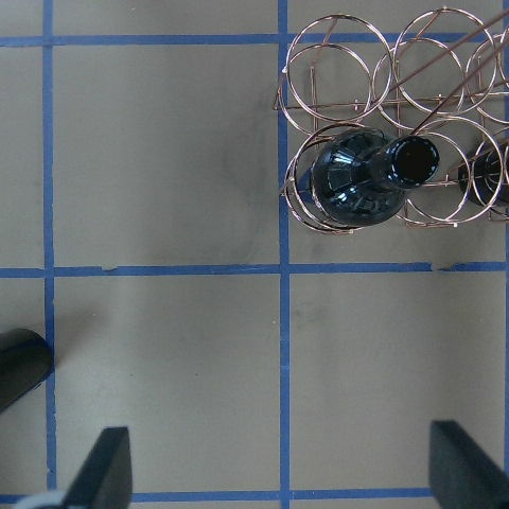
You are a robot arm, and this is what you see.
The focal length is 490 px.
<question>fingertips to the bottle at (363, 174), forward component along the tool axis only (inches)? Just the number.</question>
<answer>6.8</answer>
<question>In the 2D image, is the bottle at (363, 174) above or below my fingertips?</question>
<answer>above</answer>
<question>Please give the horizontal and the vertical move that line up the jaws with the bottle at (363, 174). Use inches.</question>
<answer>right 2.7, then up 3.8</answer>
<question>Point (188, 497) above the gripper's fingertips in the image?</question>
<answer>no</answer>
